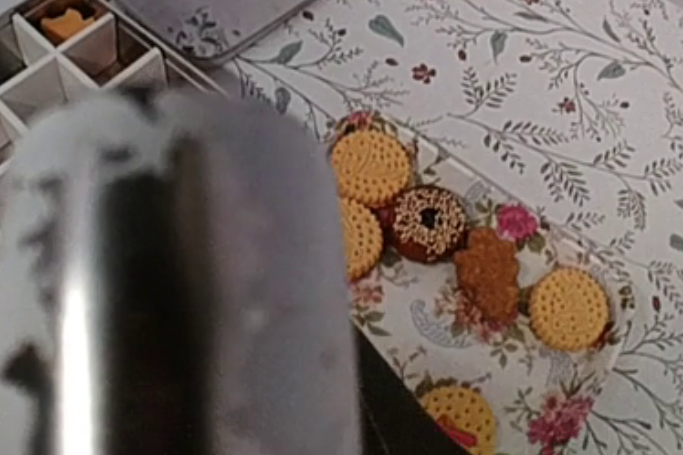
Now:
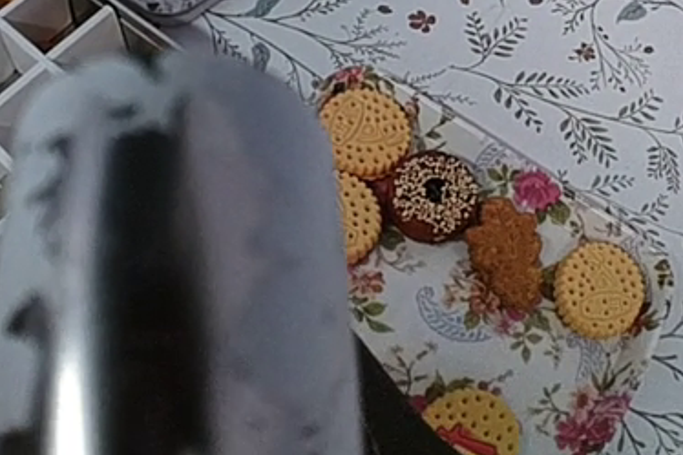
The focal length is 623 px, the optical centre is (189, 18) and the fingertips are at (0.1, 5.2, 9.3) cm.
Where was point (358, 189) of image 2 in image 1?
[364, 214]
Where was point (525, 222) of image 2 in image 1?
[505, 248]
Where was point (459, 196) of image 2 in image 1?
[449, 224]
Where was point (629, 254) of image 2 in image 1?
[595, 280]
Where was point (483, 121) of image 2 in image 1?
[473, 162]
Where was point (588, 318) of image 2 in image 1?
[558, 332]
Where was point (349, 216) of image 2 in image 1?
[356, 237]
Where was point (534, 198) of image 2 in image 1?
[514, 228]
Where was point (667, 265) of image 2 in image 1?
[629, 291]
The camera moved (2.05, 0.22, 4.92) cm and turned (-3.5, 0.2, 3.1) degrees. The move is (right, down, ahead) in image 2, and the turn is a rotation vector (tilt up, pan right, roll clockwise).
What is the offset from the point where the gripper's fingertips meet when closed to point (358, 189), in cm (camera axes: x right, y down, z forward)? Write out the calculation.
Same point in image 1: (364, 214)
Lens distortion: too large to triangulate
Estimated depth ~ 27.1 cm
Right of the camera ~ 7.8 cm
Down from the camera ~ 7.8 cm
Offset = (right, down, depth) - fingertips = (7.8, 7.8, 27.1) - (0.1, 5.2, 9.3) = (7.7, 2.6, 17.8) cm
Between the fingers? no
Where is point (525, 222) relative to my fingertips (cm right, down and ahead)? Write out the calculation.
Same point in image 1: (505, 248)
Lens distortion: too large to triangulate
Estimated depth ~ 24.9 cm
Right of the camera ~ 15.5 cm
Down from the camera ~ 9.4 cm
Offset = (right, down, depth) - fingertips = (15.5, 9.4, 24.9) - (0.1, 5.2, 9.3) = (15.4, 4.2, 15.6) cm
Between the fingers? no
